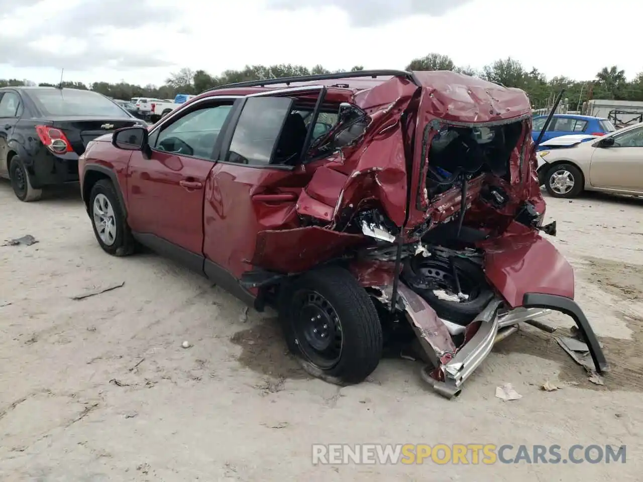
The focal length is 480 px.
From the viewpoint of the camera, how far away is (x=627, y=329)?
148 inches

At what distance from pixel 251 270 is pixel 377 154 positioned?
3.89 feet

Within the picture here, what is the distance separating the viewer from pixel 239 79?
5281cm

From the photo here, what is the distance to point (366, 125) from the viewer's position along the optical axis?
8.82 feet

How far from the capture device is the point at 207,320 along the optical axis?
12.4ft

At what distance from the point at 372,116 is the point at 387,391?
164cm

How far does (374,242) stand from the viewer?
10.2ft

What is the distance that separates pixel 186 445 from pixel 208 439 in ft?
0.37

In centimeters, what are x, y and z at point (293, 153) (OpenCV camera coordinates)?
(-19, -57, 315)

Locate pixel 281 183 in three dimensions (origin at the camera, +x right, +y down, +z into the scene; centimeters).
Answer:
(-26, -37, 307)

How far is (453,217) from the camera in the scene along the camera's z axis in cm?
339

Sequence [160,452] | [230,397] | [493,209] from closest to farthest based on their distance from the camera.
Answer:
[160,452] < [230,397] < [493,209]

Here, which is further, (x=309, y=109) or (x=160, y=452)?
(x=309, y=109)

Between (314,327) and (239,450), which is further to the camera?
(314,327)

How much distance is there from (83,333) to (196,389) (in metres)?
1.18

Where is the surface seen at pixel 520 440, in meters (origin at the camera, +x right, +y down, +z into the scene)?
(1.04, 1.05, 2.52)

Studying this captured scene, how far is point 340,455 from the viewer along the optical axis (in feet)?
7.91

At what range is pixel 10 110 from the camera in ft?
24.9

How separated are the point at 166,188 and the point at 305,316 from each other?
1685 mm

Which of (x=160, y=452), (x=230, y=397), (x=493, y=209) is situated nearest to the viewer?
(x=160, y=452)

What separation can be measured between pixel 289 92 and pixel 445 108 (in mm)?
1048

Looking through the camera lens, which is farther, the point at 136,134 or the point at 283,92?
the point at 136,134

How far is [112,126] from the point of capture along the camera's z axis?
23.5 ft
